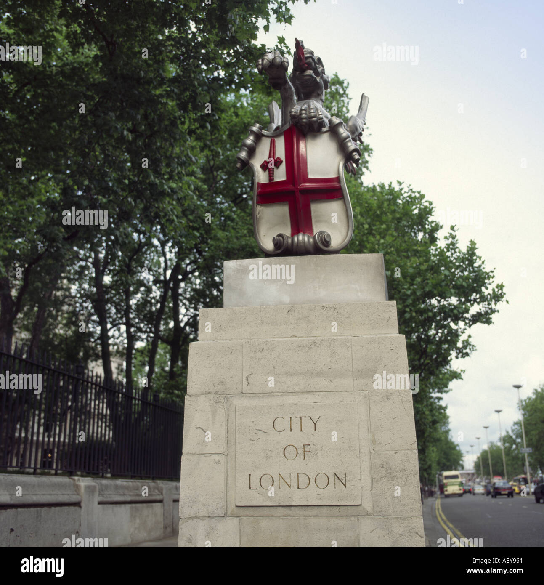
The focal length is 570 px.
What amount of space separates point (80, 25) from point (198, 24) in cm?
238

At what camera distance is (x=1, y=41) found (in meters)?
11.7

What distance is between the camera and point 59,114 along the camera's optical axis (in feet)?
37.6

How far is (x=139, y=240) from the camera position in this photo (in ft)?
61.9

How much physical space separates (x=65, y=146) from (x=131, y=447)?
6406 millimetres

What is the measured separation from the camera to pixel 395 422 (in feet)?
14.9

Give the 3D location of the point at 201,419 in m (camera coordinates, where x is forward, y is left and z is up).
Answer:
(4.76, 0.58, -1.05)

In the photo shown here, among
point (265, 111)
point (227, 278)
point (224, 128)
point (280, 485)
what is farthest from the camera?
point (265, 111)

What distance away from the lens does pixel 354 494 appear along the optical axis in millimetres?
4422

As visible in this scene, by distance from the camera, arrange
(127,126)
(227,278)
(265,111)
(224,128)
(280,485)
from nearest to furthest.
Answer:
(280,485) → (227,278) → (127,126) → (224,128) → (265,111)

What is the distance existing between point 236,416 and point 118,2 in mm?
8391

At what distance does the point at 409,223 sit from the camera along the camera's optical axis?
22344 millimetres

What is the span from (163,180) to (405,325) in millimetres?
10489

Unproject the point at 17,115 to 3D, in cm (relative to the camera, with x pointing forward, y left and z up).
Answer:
(1177, 524, 363)

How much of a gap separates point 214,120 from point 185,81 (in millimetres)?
1136

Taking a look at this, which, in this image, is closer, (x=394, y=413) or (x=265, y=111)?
(x=394, y=413)

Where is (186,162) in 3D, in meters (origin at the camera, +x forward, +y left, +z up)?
(12.55, 1.87, 2.84)

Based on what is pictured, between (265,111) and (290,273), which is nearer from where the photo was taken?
(290,273)

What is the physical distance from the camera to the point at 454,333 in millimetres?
19906

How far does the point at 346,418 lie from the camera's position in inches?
181

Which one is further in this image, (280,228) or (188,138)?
(188,138)

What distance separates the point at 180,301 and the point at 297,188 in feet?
64.9
